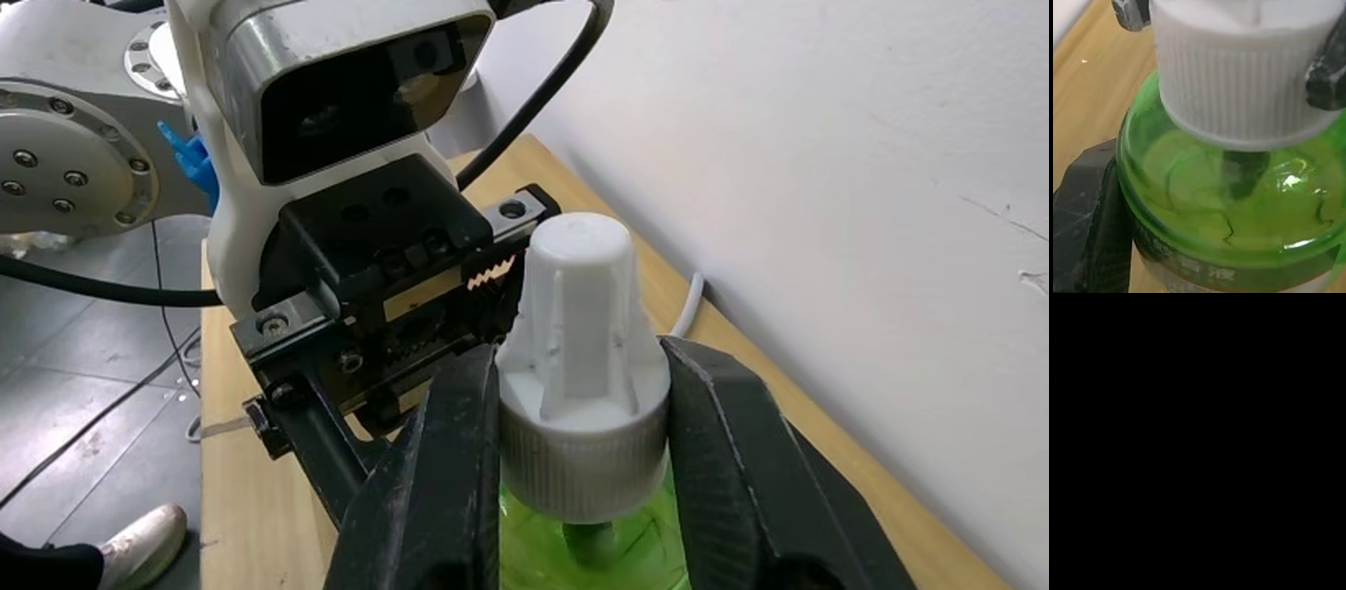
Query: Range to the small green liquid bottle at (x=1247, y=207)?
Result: 6.6 centimetres
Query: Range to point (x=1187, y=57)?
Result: 5.6 centimetres
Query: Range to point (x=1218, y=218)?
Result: 6.6 centimetres
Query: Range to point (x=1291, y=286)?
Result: 7.2 centimetres
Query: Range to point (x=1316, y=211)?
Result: 6.7 centimetres
